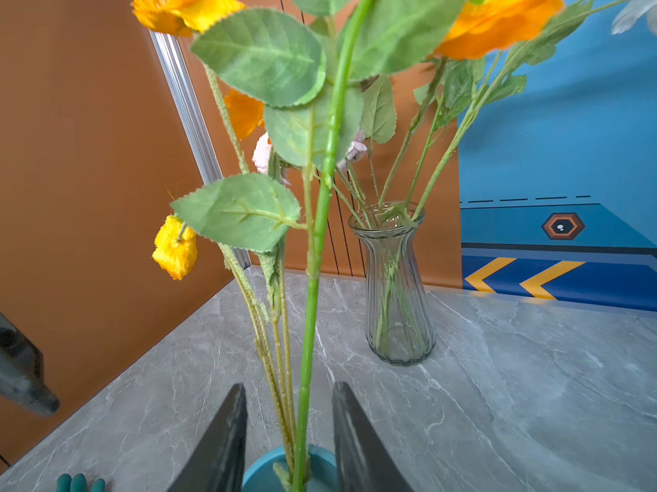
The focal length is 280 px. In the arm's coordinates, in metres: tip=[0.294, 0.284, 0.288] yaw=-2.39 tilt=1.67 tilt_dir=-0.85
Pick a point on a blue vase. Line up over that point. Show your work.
Blue vase: at (321, 460)
Where the gripper would land: below the image
Offset right in the image: about 0.000 m
Offset up in the image: about 0.019 m
Image right, in the arm's axes = (cos(yaw), sin(yaw)) = (cos(-2.39), sin(-2.39)) = (-0.731, -0.683)
Image up, in the arm's axes = (-sin(yaw), cos(yaw)) = (0.683, -0.731)
Move = offset right * image right + offset up * image up = 0.000 * (-0.731, -0.683) + 0.019 * (0.683, -0.731) = (0.013, -0.014) m
Goal = tip + move = (0.294, 0.284) + (0.013, -0.014) = (0.307, 0.270) m
Distance to move = sqrt(0.013^2 + (-0.014)^2) = 0.019 m
Already lined up (within 0.02 m)? 0.019 < 0.02, so yes
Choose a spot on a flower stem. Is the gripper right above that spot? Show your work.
Flower stem: at (299, 441)
Where the gripper would land: below the image
Offset right in the image: about -0.005 m
Offset up in the image: about 0.015 m
Image right, in the arm's axes = (cos(yaw), sin(yaw)) = (cos(-2.39), sin(-2.39)) = (-0.731, -0.683)
Image up, in the arm's axes = (-sin(yaw), cos(yaw)) = (0.683, -0.731)
Move = offset right * image right + offset up * image up = -0.005 * (-0.731, -0.683) + 0.015 * (0.683, -0.731) = (0.014, -0.008) m
Goal = tip + move = (0.294, 0.284) + (0.014, -0.008) = (0.308, 0.276) m
Distance to move = sqrt(0.014^2 + (-0.008)^2) = 0.016 m
Lined up (within 0.02 m)? 0.016 < 0.02, so yes
